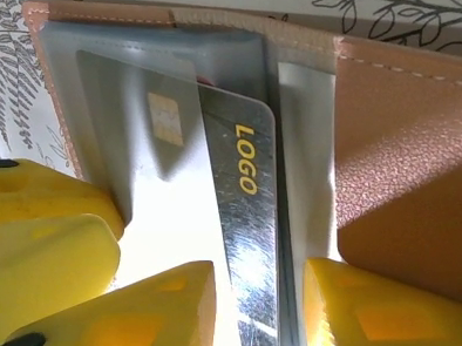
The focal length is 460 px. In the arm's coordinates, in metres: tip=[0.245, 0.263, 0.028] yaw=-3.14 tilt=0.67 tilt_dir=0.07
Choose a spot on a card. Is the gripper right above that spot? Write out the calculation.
Card: at (245, 212)
Where the gripper would land: (273, 267)
Offset right in the picture ≈ -0.007 m
Offset up in the picture ≈ 0.011 m
Picture right, in the arm's axes = (cos(yaw), sin(yaw)) = (cos(-3.14), sin(-3.14)) = (-1.000, -0.002)
Picture up, in the arm's axes = (-sin(yaw), cos(yaw)) = (0.002, -1.000)
Move = offset right * picture right + offset up * picture up = -0.007 * (-1.000, -0.002) + 0.011 * (0.002, -1.000) = (0.007, -0.011) m
Target = tip + move = (0.245, 0.263) + (0.007, -0.011) = (0.252, 0.252) m
Distance to move = sqrt(0.007^2 + (-0.011)^2) = 0.013 m
Lined up (within 0.02 m)? 0.013 < 0.02, so yes
